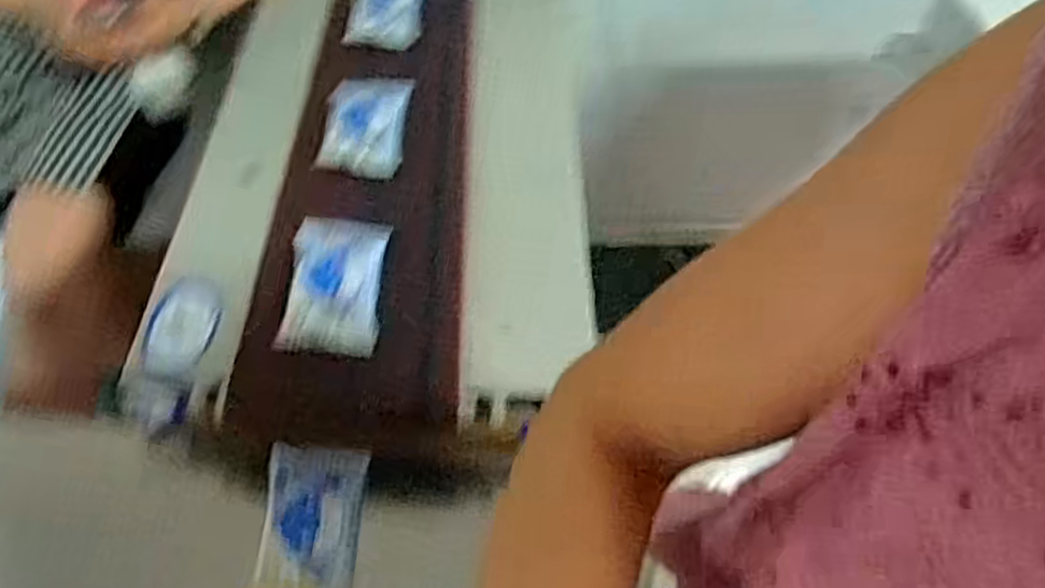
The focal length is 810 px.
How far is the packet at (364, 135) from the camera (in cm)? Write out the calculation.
Edges: (373, 79), (357, 178)
True span ≈ 11.4 cm
Span in pixels = √((373 - 357)² + (178 - 79)²) = 100 px
Distance from the camera = focal length · true span / span in pixels = 810 · 11.4 / 100 = 92.3 cm
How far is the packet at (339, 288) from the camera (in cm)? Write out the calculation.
Edges: (340, 220), (324, 353)
True span ≈ 12.7 cm
Span in pixels = √((340 - 324)² + (353 - 220)²) = 134 px
Distance from the camera = focal length · true span / span in pixels = 810 · 12.7 / 134 = 76.8 cm
